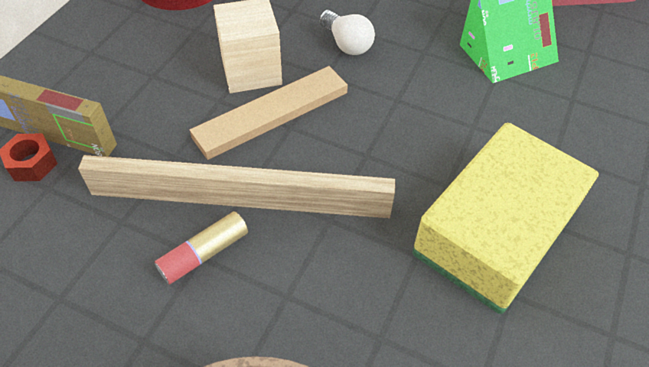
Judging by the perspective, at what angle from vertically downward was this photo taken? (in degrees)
36
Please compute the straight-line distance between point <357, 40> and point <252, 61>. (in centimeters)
7.4
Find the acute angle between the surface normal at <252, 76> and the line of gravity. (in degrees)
90
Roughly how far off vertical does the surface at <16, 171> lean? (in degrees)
1
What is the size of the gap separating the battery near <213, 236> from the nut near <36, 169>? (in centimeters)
9.8
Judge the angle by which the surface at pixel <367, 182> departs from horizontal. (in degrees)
0
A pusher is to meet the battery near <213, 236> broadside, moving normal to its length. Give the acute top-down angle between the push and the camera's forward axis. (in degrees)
40
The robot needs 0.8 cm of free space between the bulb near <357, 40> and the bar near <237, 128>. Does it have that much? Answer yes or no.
Yes.
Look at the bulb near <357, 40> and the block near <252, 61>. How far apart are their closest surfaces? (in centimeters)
3.7
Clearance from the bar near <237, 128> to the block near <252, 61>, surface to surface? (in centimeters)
0.9
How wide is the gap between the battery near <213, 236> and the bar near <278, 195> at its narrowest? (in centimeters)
1.0
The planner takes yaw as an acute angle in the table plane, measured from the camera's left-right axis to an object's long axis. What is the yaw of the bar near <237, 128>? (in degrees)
34
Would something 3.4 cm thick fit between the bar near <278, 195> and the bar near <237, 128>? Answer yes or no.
No.
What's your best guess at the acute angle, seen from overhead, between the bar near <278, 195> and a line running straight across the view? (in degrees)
5
